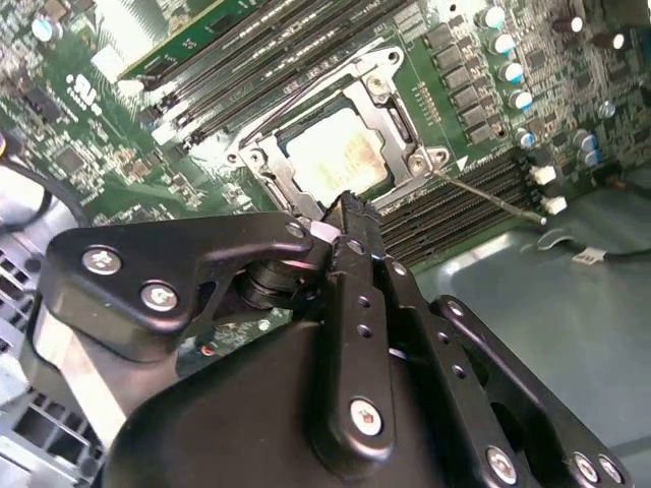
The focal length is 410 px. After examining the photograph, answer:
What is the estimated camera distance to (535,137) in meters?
0.21

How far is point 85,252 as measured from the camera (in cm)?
6.9

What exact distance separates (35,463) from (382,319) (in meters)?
0.23

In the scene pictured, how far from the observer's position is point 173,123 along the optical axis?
18.9 cm

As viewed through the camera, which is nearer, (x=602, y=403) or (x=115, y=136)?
(x=602, y=403)

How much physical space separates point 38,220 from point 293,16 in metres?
0.19

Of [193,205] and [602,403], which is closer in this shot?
[602,403]

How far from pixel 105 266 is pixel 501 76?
0.19 meters

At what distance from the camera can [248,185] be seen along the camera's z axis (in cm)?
21.9

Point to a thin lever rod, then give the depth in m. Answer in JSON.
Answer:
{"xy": [489, 198], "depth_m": 0.222}

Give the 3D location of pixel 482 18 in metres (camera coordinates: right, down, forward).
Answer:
(0.071, -0.099, 0.177)

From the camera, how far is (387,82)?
190 millimetres

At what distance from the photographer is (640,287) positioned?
6.71 inches

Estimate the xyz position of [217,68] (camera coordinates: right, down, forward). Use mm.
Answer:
(-49, -81, 186)

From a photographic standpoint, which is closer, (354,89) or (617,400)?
(617,400)

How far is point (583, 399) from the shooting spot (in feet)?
0.49

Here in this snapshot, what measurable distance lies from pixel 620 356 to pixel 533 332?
0.03 m

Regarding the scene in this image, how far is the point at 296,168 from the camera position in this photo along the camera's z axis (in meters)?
0.21
